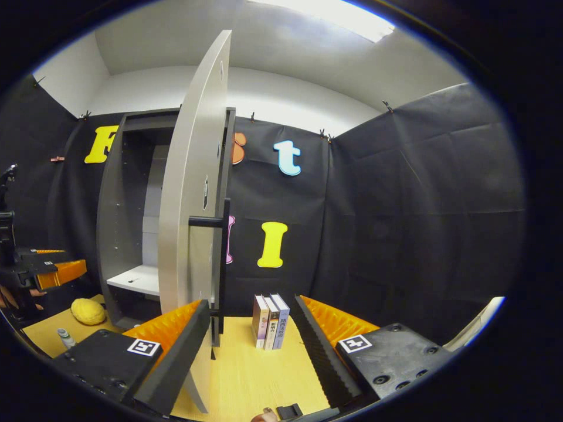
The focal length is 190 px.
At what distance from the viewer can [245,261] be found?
38.53 inches

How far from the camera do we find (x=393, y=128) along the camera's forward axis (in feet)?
2.574

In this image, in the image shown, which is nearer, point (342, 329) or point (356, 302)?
point (342, 329)

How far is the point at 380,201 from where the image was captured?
839 mm

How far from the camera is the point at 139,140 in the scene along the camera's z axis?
1.673 feet

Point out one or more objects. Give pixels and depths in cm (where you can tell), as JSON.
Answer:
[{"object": "small clear bottle", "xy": [66, 338]}, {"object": "broad pale-grey door", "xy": [189, 205]}, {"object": "tall dark-grey cabinet", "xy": [113, 223], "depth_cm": 40.3}]

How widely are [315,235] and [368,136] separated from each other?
74.4 cm

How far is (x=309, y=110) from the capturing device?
1338 mm

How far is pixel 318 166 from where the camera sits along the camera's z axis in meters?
1.204

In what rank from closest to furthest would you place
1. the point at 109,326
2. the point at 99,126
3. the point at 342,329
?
the point at 342,329 → the point at 109,326 → the point at 99,126

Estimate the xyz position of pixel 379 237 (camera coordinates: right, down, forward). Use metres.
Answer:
(0.476, 0.135, 0.813)

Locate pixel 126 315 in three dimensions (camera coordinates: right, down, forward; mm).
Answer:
(-526, 431, 396)

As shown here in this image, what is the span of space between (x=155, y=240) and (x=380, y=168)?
43.79 inches

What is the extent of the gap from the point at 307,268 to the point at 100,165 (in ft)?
4.648

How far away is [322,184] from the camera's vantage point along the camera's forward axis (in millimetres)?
1191

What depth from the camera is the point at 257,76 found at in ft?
4.089

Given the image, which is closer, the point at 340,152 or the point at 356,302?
the point at 356,302

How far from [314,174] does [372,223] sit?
20.60 inches
